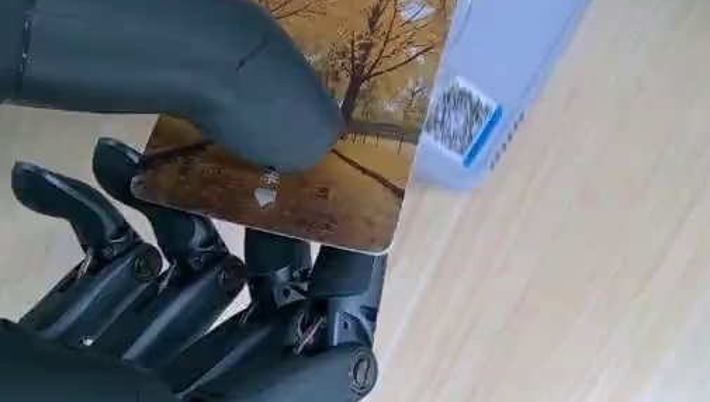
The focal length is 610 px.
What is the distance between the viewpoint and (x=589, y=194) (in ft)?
0.881

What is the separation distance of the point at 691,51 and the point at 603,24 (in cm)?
5.0

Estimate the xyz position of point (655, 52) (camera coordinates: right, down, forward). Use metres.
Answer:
(0.126, -0.062, 0.264)

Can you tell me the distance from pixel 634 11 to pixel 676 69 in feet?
0.117

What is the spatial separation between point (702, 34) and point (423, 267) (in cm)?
15.8

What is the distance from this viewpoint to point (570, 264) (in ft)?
0.898

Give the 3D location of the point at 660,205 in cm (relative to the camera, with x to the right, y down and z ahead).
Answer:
(14.0, 0.3, 28.7)

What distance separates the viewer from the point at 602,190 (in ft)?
0.889

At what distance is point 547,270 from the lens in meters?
0.269

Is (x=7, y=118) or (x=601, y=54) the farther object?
(x=601, y=54)

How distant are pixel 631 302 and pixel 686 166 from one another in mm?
68

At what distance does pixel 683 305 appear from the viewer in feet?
1.017

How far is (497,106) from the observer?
0.213 metres

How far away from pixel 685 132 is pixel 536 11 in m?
0.118

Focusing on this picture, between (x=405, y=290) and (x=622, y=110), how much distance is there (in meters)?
0.121

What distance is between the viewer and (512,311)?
26.7cm

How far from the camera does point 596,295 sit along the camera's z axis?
0.935 ft

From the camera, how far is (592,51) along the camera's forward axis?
25.1 cm

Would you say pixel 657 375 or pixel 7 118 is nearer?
pixel 7 118

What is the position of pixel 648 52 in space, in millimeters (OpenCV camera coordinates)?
(122, -62, 263)
